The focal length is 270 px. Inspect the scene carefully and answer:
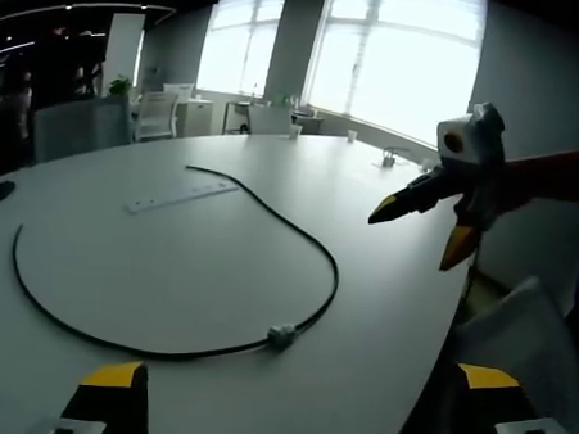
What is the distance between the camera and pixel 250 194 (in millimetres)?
671

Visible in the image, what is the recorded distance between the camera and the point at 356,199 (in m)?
0.793

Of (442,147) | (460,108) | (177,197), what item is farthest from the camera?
(460,108)

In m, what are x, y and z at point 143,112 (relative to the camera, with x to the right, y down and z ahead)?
(-1.720, -1.282, 2.721)

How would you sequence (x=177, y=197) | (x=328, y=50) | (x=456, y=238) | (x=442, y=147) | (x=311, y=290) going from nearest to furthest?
1. (x=456, y=238)
2. (x=442, y=147)
3. (x=311, y=290)
4. (x=177, y=197)
5. (x=328, y=50)

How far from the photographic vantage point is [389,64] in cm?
234.2

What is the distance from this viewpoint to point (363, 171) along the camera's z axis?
3.778 ft

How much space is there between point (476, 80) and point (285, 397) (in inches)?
102.43

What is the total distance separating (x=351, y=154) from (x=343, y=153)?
5.0 centimetres

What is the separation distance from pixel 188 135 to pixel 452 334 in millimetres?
3963

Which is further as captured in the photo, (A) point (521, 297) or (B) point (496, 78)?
(B) point (496, 78)

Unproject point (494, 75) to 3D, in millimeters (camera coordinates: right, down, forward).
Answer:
(1704, -1282, 1582)

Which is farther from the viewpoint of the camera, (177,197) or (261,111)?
(261,111)

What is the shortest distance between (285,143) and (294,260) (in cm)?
103.8

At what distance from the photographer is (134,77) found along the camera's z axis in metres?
5.610

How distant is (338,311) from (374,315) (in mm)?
56

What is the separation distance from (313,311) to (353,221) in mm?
337

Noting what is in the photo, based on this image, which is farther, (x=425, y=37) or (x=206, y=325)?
(x=425, y=37)

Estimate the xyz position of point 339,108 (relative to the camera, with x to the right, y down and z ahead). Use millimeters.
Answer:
(556, -1250, 2899)

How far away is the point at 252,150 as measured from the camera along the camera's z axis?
3.590 ft

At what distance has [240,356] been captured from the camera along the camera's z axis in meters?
0.264

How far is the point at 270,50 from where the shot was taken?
3407mm

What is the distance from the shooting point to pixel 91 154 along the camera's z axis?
0.805 meters
